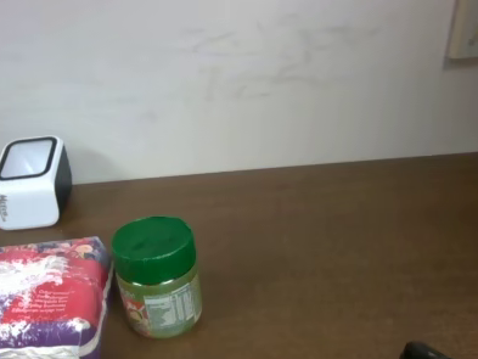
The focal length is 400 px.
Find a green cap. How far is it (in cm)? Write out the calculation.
Pixel: (153, 243)
Endpoints: (112, 250), (195, 250)
Apparent size = 195 - 112 = 83 px
True size ≈ 6.4 cm
Distance = focal length × true size / apparent size = 400 × 6.4 / 83 = 30.8 cm
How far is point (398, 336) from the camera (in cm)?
31.1
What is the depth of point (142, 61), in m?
0.551
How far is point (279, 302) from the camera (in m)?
0.360
